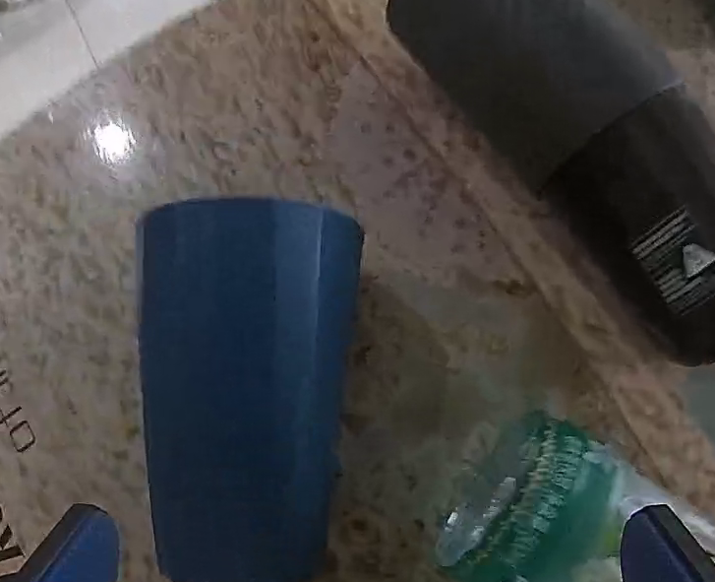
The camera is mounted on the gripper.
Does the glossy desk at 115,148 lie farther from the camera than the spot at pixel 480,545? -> Yes.
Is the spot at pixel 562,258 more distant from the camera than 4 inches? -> Yes.
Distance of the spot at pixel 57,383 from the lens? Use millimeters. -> About 235 millimeters.
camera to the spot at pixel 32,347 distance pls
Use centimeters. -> About 24.0 centimeters.
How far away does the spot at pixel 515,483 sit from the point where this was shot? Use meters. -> About 0.159 meters.
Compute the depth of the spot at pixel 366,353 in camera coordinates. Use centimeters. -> About 23.3 centimeters.
